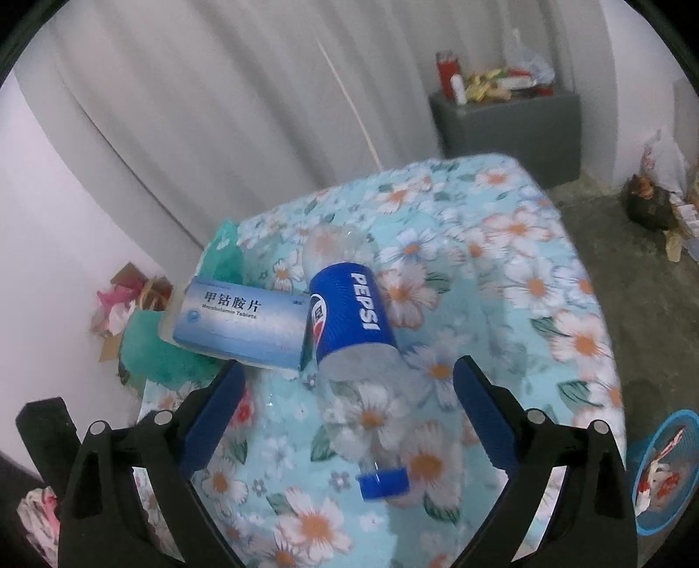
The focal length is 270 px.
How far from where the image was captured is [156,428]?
0.06 meters

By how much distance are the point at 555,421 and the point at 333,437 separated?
171 mm

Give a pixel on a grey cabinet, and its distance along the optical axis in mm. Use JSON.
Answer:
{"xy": [511, 126], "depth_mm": 635}

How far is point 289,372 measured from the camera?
24.6cm

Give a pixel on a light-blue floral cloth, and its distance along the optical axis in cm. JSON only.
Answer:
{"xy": [516, 270], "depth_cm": 21.4}

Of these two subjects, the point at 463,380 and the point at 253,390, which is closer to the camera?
the point at 463,380

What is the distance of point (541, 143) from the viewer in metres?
0.66

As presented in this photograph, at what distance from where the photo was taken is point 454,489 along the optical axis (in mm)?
131

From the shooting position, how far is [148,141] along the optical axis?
33.01 inches

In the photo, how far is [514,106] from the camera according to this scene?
1.893 feet

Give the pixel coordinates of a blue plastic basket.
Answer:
(664,472)

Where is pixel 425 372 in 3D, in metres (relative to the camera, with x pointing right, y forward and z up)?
(0.060, 0.191, -0.063)

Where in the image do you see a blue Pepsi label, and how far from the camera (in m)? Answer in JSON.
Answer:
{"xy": [349, 314], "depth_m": 0.186}

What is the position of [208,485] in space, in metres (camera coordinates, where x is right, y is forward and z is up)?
(-0.143, 0.196, -0.204)

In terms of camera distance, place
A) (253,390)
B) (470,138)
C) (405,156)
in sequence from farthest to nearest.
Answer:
(405,156) > (470,138) > (253,390)

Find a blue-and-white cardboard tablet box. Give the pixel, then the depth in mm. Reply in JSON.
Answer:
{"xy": [240, 326], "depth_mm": 234}

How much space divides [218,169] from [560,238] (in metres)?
1.24

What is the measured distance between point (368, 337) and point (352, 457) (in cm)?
9.4

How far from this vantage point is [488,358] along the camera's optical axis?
0.18 m

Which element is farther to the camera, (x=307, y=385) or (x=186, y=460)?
(x=307, y=385)

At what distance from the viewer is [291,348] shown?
0.23m

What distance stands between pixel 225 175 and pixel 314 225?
0.94 m
